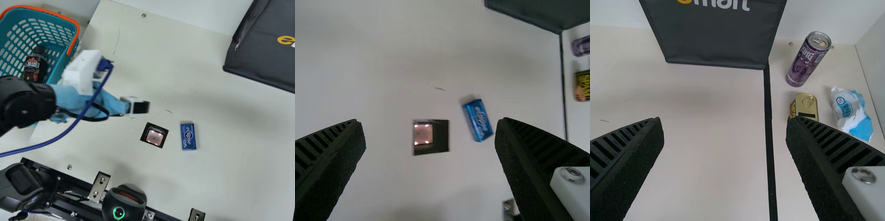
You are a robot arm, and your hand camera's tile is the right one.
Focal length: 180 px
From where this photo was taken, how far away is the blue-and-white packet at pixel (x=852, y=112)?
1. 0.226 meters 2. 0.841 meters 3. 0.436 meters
3.
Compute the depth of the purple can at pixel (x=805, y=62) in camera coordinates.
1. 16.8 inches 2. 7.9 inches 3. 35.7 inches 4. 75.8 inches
1.
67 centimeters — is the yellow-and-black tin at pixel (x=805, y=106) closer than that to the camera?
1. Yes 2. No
1.
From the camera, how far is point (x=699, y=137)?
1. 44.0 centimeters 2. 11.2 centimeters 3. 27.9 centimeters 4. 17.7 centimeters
1.
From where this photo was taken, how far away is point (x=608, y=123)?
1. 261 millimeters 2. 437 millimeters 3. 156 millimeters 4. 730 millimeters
2.
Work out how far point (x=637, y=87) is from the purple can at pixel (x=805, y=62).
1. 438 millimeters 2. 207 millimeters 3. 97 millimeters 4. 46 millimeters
1.
